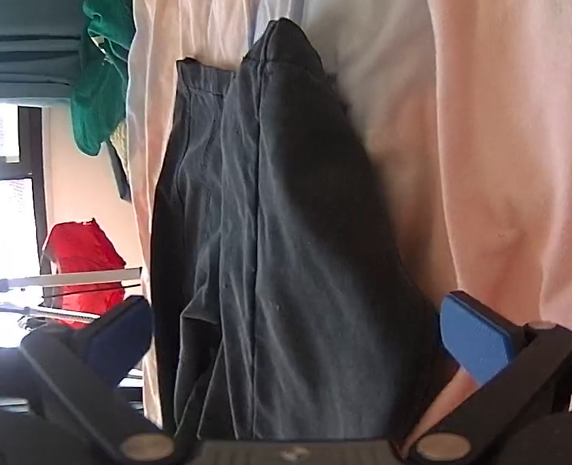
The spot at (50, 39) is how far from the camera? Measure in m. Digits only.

1.563

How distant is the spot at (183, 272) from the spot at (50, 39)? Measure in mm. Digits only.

1404

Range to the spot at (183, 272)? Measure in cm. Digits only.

59.4

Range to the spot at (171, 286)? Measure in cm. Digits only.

60.7

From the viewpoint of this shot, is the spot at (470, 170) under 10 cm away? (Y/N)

N

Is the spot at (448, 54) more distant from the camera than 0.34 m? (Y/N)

N

